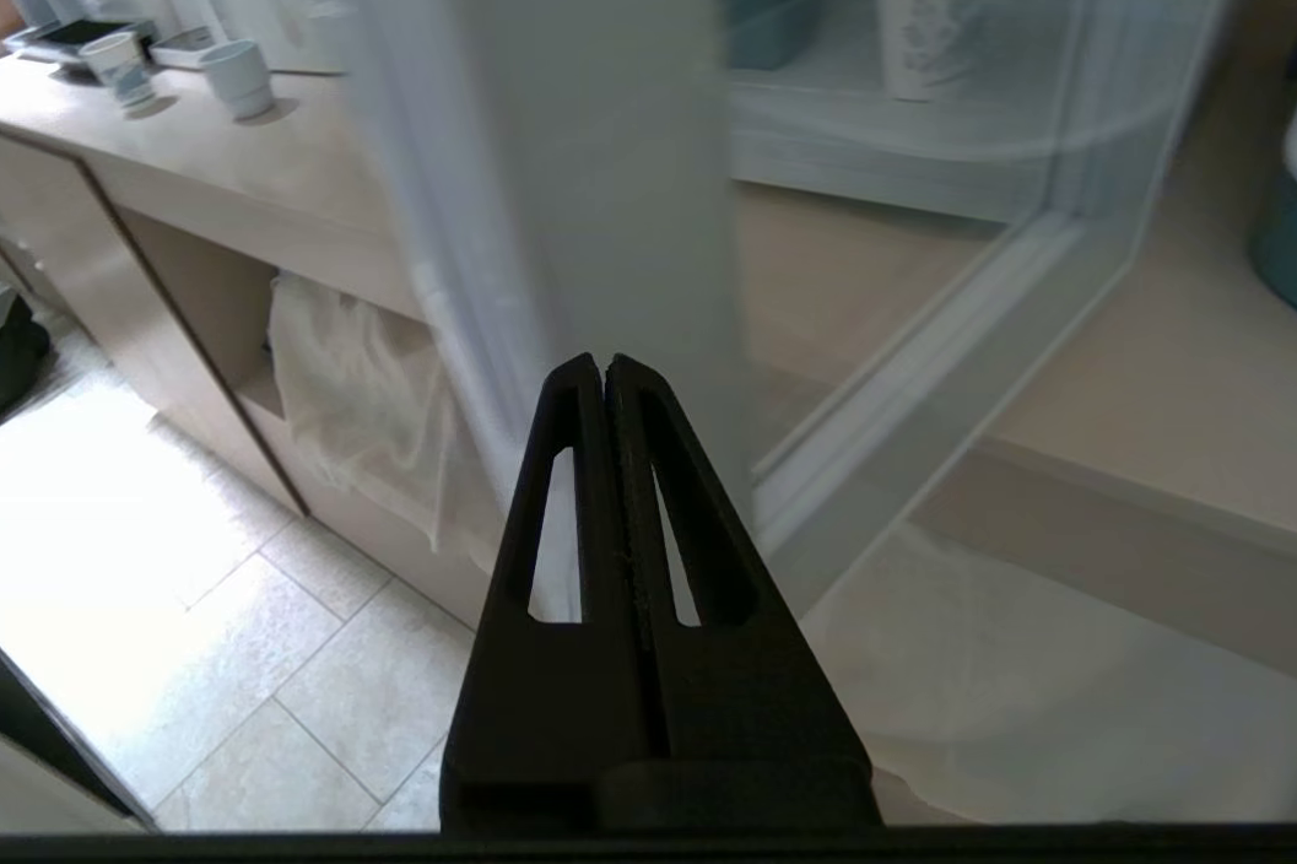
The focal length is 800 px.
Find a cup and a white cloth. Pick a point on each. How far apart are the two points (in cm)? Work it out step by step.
Cup: pixel (112, 55), depth ≈ 109.7 cm
White cloth: pixel (373, 417), depth ≈ 125.9 cm
Offset across the image ≈ 59.6 cm
Depth offset = 125.9 - 109.7 = 16.2 cm
Total distance = sqrt(offset across the image^2 + depth offset^2) = sqrt(59.6^2 + 16.2^2) = 61.8 cm
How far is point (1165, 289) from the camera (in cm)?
40.8
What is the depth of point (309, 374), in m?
1.320
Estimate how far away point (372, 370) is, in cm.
118.5
